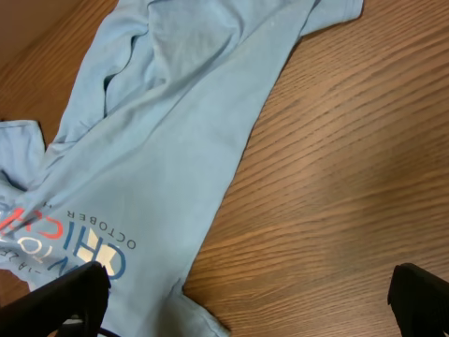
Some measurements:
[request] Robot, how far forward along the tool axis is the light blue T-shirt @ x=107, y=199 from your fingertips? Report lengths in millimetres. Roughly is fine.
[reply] 306 mm
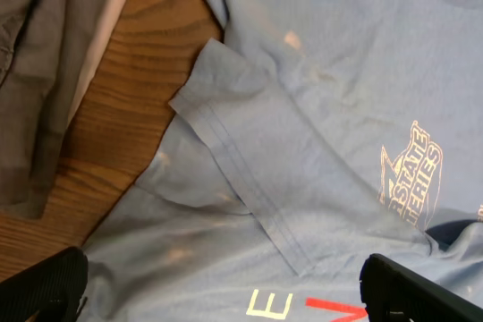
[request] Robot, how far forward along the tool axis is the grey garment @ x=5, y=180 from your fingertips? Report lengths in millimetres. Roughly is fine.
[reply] 43 mm
